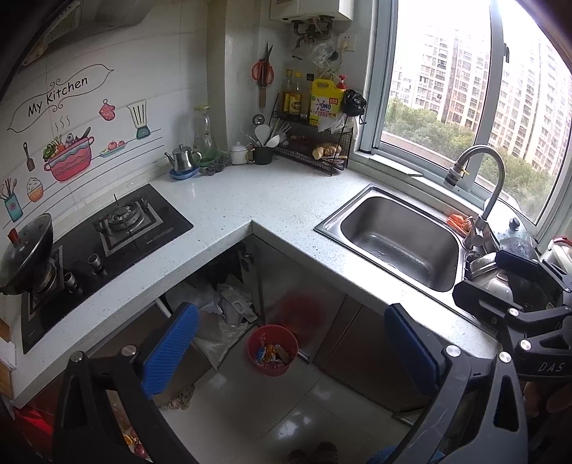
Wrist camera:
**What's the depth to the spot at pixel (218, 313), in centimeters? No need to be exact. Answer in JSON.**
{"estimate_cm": 80}

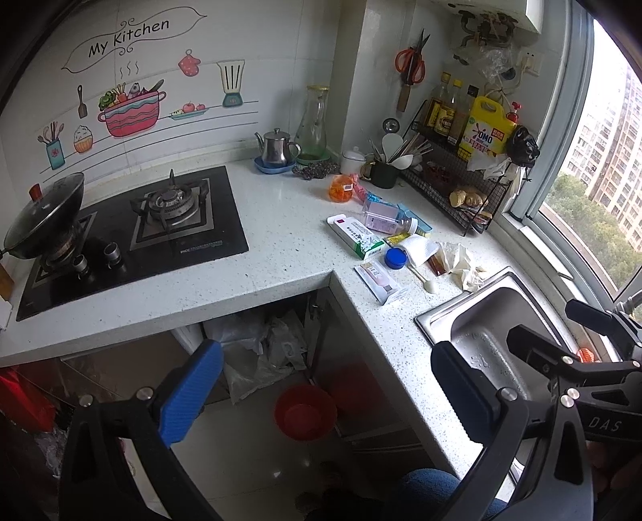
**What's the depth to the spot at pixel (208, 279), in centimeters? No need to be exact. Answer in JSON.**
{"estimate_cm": 40}

